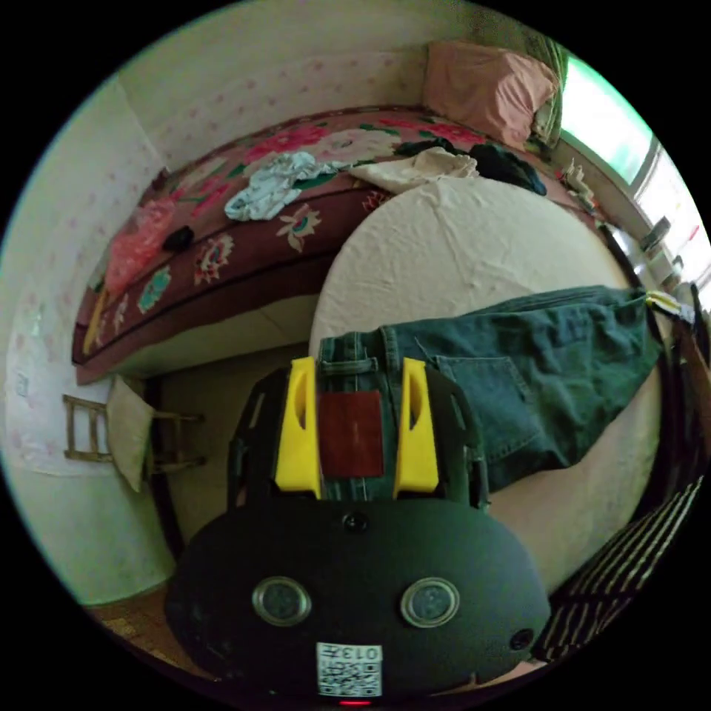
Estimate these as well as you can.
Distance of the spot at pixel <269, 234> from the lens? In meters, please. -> 0.551
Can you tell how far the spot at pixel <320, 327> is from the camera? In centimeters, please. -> 36.8
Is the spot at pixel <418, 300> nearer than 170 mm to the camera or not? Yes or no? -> No.
